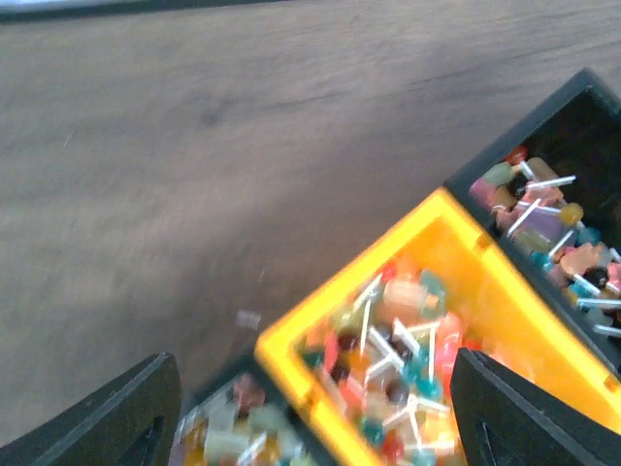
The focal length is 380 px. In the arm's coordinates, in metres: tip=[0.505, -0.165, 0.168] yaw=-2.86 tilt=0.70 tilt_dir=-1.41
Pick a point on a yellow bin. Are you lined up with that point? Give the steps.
Yellow bin: at (439, 233)
Spot straight below the gripper: (300, 358)
Offset right in the image: about 0.076 m
Offset up in the image: about 0.062 m
Image right, in the arm's axes = (cos(yaw), sin(yaw)) = (cos(-2.86), sin(-2.86)) = (-0.961, -0.278)
Image up, in the arm's axes = (-sin(yaw), cos(yaw)) = (0.278, -0.961)
Move = offset right * image right + offset up * image up = 0.076 * (-0.961, -0.278) + 0.062 * (0.278, -0.961) = (-0.056, -0.081) m
Goal = tip + move = (0.505, -0.165) + (-0.056, -0.081) = (0.449, -0.246) m
Length of the move = sqrt((-0.056)^2 + (-0.081)^2) = 0.098 m
Lined up (within 0.02 m)? 0.098 >= 0.02, so no
